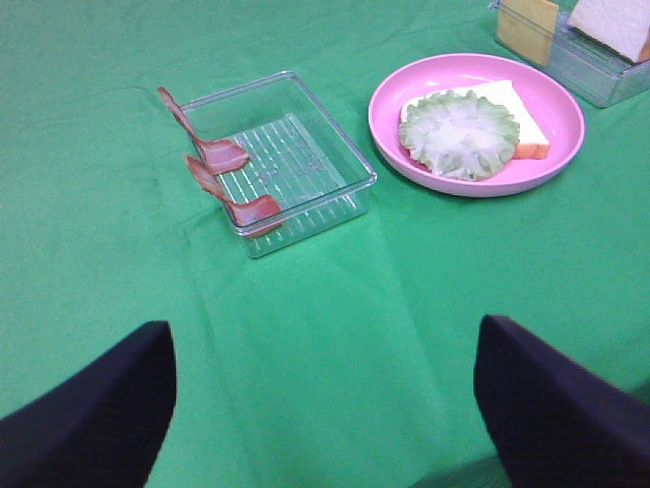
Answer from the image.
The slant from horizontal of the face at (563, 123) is 42 deg.
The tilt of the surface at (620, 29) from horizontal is 80 deg.
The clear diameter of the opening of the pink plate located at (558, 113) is 0.198 m.
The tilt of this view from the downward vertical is 38 deg.
